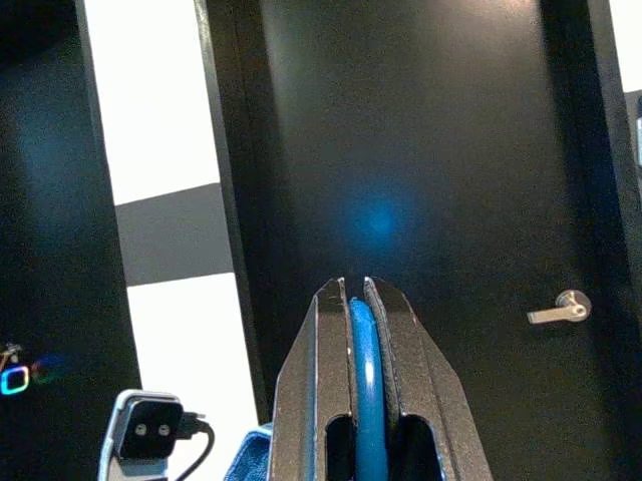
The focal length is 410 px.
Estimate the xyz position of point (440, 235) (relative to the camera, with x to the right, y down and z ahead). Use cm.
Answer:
(25.2, 0.3, 85.4)

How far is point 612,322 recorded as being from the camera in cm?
74.1

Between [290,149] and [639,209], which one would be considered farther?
[290,149]

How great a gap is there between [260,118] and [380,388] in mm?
986

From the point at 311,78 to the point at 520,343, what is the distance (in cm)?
72.8

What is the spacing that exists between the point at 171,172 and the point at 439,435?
1040 millimetres

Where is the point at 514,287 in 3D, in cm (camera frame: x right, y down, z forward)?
(38.5, 10.5, 80.8)

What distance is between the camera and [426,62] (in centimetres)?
86.7

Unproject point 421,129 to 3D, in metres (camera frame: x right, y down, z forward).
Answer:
(0.216, -0.223, 0.868)

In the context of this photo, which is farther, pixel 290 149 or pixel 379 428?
pixel 290 149

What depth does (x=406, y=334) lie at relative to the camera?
82 millimetres

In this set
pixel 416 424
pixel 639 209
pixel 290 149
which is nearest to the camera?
pixel 416 424

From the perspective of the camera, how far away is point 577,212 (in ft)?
2.500

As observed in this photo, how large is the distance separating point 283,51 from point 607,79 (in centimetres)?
66.3

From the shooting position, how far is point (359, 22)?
0.911 metres

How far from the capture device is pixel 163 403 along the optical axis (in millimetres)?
301

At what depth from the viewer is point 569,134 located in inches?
30.16

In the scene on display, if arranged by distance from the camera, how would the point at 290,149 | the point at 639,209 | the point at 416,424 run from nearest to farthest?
the point at 416,424, the point at 639,209, the point at 290,149

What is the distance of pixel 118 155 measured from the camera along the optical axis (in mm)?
1070

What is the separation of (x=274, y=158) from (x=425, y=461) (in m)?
0.947

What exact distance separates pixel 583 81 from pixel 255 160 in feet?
2.266

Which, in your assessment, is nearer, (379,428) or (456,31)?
(379,428)

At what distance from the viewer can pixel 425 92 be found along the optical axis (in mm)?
868
